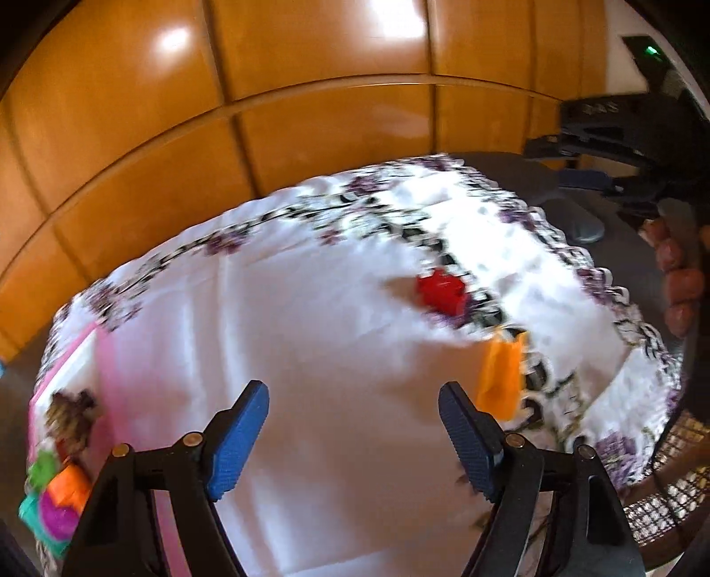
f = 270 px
[request] Hey, which is nearer the camera, the point at <353, 522> or the point at <385, 183>?
[reply] The point at <353, 522>
[request] How far do you reckon the point at <353, 522> is from the point at <399, 405>?
[reply] Approx. 8.4 cm
[request] Which one is farther, camera-wise: the point at <399, 405> or the point at <303, 314>?
[reply] The point at <303, 314>
[request] Can you tell me which is farther away, the point at <493, 313> or the point at <522, 215>?
[reply] The point at <522, 215>
[request] What's the camera depth reading for the point at <562, 262>?
[reply] Approx. 24.4 cm
